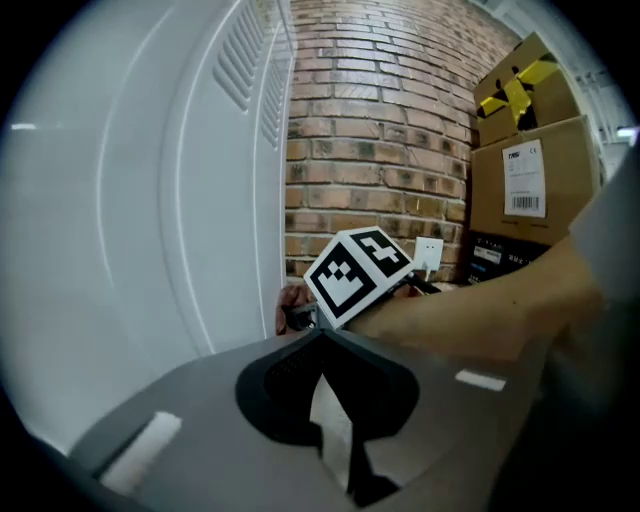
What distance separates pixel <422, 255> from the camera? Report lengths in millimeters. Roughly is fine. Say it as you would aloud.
three hundred fifty-eight millimetres
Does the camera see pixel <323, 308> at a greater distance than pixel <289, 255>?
no
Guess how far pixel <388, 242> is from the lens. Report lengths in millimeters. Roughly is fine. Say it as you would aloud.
one hundred forty-four millimetres
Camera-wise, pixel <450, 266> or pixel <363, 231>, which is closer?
pixel <363, 231>
